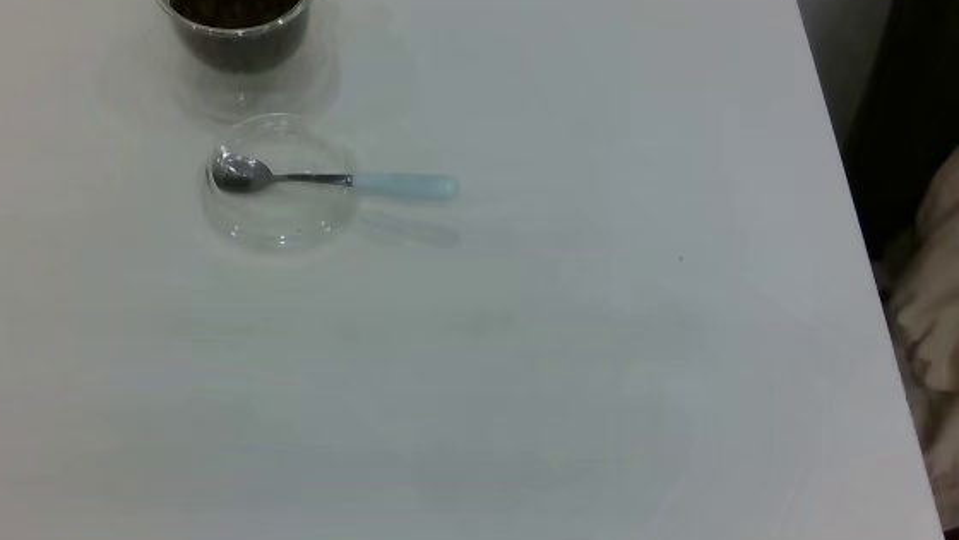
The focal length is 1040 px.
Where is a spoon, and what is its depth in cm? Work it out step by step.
Position in the image: (233, 172)
Endpoints: (209, 167), (450, 198)
Size in pixels = √((450 - 209)² + (198 - 167)²) = 243 px
Actual size ≈ 13.6 cm
Distance from the camera = focal length × actual size / size in pixels = 1040 × 13.6 / 243 = 58.2 cm
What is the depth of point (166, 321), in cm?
53.7
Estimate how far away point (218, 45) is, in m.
0.56
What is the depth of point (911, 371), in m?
0.77
